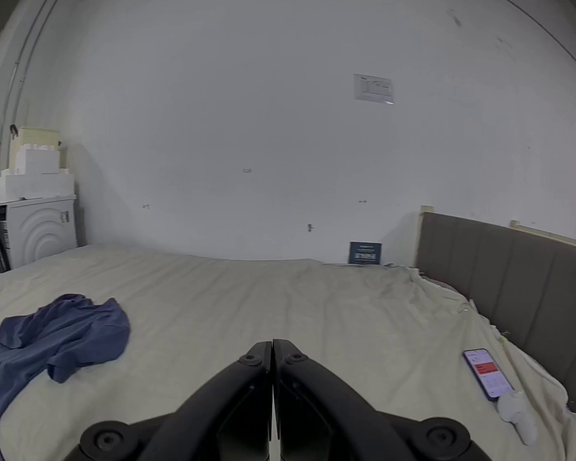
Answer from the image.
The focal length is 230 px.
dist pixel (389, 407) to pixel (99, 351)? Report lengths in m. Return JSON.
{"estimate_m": 0.599}

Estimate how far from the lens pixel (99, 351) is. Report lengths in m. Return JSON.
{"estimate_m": 0.357}

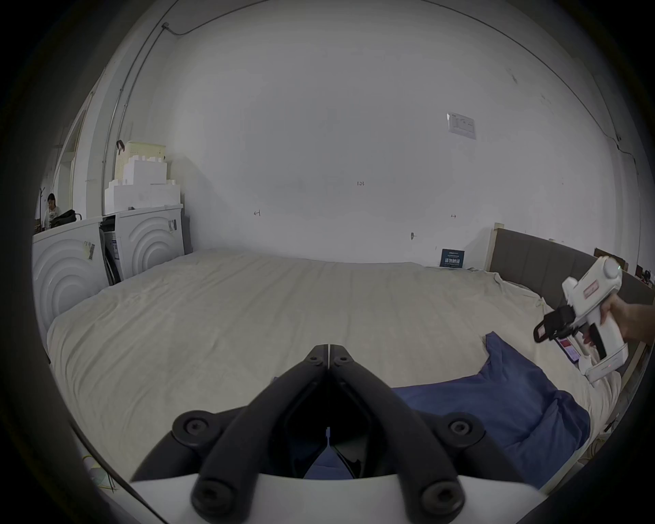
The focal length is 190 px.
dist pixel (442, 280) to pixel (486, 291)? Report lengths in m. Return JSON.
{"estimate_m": 0.229}

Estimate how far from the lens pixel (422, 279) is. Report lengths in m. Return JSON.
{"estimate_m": 0.850}

